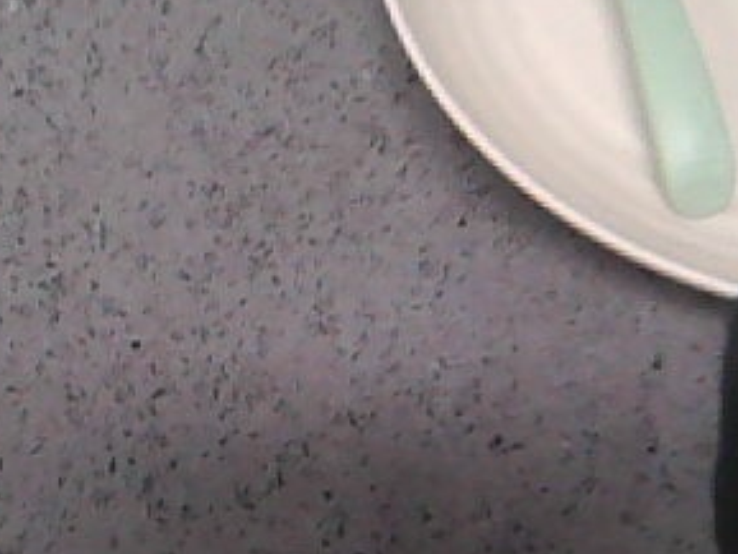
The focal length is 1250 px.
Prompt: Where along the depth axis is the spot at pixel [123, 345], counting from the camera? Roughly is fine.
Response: 30 centimeters

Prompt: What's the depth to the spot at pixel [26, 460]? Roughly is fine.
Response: 29 centimeters

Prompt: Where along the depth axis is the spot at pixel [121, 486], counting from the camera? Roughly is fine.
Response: 28 centimeters

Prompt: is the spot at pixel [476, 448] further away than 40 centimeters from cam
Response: no

